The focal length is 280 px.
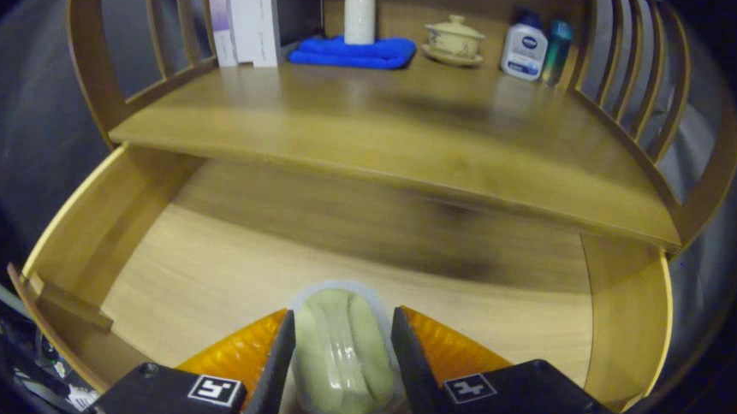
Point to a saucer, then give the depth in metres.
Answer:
(454, 60), 0.303 metres

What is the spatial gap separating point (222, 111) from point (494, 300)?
29.0cm

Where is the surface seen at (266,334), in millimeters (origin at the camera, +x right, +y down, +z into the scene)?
(-46, 69, 109)

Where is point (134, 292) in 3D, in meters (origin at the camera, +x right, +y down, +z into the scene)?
(-0.224, 0.097, 0.180)

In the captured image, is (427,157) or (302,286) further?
(302,286)

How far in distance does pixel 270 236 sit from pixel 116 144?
20.0 centimetres

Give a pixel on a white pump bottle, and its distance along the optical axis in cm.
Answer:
(359, 3), 28.0 cm

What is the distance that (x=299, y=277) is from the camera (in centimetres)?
21.3

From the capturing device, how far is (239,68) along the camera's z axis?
28.2cm

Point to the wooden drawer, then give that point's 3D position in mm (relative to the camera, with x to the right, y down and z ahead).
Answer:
(133, 252), at (-251, 58, 210)

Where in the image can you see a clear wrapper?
(342, 354)

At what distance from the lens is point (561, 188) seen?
0.452 feet

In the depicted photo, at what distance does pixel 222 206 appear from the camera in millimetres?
264

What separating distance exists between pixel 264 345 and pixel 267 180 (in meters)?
0.231

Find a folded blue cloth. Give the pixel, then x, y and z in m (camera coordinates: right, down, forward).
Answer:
(353, 52), at (-0.014, -0.202, 0.268)

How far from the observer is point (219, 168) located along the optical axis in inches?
12.00

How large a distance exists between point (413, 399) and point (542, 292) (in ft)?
0.666

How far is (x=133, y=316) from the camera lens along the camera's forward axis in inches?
6.39

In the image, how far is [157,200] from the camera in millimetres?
240

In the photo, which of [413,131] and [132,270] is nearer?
[413,131]

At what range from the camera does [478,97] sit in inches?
9.07

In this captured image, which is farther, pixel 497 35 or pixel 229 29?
pixel 497 35
